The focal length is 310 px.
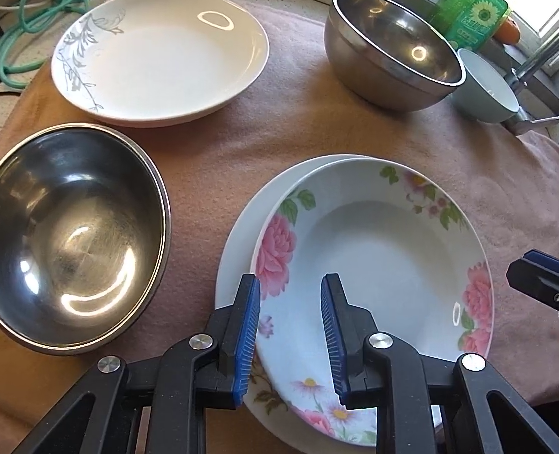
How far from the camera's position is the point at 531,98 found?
47.6cm

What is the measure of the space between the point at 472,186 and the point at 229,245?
0.257 metres

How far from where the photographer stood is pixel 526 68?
29.8 centimetres

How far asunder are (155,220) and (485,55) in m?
0.634

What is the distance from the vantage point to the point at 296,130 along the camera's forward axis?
0.747ft

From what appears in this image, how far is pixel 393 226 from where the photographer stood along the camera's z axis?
0.210m

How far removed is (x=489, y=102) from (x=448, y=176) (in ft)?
0.391

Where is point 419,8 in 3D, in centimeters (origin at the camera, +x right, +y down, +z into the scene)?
(23.4, -36.3, 38.0)

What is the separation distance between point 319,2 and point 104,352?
52.2 cm

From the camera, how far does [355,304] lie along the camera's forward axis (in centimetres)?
18.9

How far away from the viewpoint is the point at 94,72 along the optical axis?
196mm

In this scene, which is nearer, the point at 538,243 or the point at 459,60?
the point at 459,60

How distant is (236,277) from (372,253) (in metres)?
0.098

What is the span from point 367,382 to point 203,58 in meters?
0.264

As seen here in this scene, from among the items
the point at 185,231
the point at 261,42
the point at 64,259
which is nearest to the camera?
the point at 64,259

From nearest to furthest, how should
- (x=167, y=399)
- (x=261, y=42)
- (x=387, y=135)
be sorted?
(x=167, y=399), (x=261, y=42), (x=387, y=135)

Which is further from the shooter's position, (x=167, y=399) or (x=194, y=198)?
(x=194, y=198)

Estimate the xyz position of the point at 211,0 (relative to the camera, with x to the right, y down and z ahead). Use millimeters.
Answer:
(-67, -214, 231)

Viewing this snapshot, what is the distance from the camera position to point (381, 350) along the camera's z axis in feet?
0.238

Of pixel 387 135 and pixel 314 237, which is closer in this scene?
pixel 314 237

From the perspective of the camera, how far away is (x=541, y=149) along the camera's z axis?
1.262 feet

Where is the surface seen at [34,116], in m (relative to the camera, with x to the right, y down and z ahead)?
(-0.192, -0.080, 0.172)

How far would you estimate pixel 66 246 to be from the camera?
145mm
